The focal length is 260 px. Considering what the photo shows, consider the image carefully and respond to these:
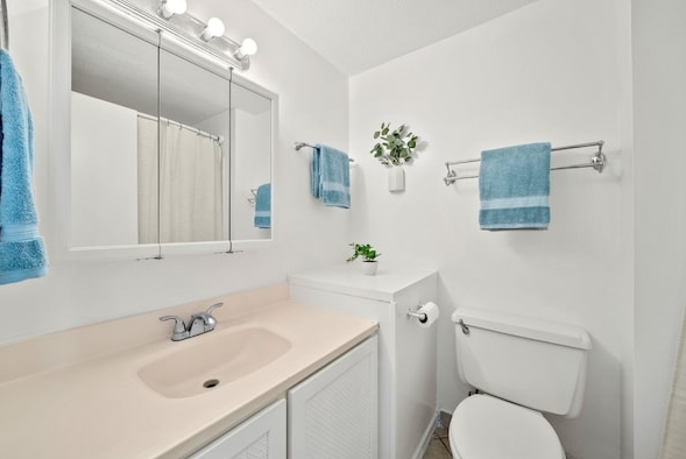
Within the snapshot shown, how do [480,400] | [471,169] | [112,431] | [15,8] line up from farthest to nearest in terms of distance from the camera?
[471,169] > [480,400] > [15,8] > [112,431]

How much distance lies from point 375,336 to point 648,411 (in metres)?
0.84

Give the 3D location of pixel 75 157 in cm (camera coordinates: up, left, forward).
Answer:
(21, 77, 72)

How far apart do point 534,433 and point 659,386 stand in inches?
18.1

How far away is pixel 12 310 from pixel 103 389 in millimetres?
333

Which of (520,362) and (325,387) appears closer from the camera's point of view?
(325,387)

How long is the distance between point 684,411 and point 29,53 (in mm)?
1921

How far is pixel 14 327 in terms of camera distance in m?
0.67

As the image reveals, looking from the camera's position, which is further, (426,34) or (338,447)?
(426,34)

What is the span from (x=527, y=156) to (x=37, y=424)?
1873mm

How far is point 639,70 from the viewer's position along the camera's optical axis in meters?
0.84

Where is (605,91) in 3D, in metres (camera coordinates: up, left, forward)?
(0.63, -1.19, 1.25)

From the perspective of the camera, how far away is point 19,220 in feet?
1.70

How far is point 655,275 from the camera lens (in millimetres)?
804

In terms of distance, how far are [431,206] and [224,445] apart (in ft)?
4.92

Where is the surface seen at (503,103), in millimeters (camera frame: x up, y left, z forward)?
(693, -876, 1473)

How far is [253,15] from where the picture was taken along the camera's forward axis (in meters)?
1.32

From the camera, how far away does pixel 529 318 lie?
1374 millimetres

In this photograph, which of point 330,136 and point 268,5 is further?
point 330,136

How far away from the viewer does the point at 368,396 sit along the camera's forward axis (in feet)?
3.54

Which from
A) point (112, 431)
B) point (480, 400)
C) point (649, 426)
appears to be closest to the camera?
point (112, 431)

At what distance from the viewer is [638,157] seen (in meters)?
0.84

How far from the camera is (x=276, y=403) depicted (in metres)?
0.71
